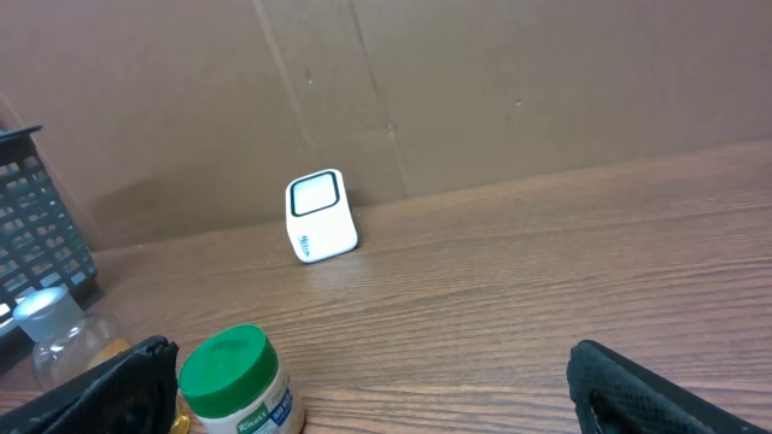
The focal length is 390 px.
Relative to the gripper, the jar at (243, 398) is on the left.
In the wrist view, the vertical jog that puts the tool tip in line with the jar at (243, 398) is 15cm down.
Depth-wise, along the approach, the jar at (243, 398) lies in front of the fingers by 11cm.
